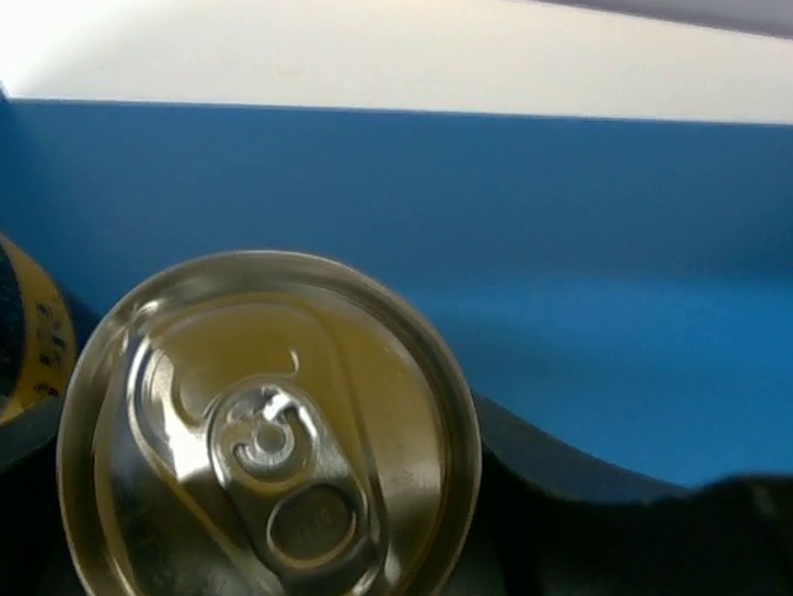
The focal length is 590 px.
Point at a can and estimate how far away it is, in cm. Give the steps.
Location: (269, 460)
Endpoints: (58, 445), (480, 445)
Size in pixels = 480 - 58 = 422 px
Real size ~ 5.8 cm
Depth = focal length * real size / size in pixels = 590 * 5.8 / 422 = 8.1 cm
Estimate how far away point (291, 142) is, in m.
0.288
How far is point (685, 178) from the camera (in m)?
0.297
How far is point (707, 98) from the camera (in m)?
0.327
